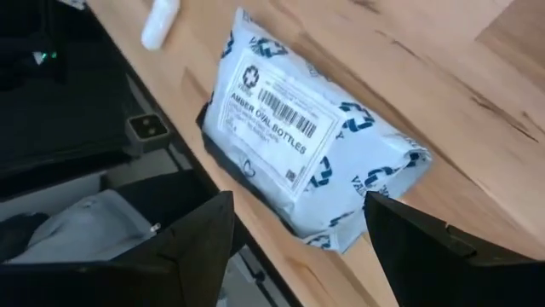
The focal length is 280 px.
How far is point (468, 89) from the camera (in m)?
0.156
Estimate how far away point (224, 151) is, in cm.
24.9
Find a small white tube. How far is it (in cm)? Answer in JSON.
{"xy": [162, 16], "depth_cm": 30.4}
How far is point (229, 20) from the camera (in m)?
0.268
